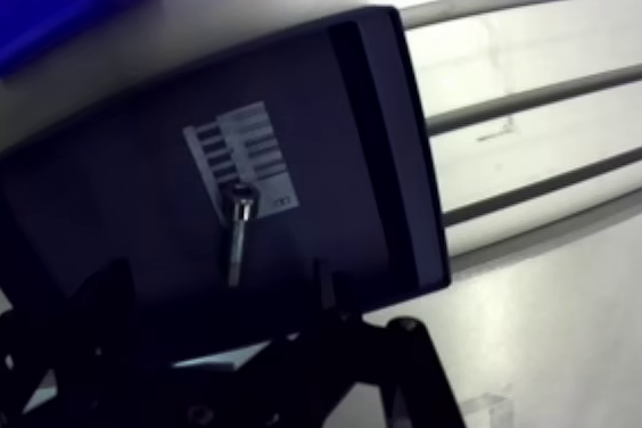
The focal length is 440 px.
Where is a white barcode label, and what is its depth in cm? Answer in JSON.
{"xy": [232, 142], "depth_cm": 17.9}
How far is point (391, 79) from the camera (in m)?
0.148
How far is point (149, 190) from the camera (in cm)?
18.7
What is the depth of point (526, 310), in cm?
23.0
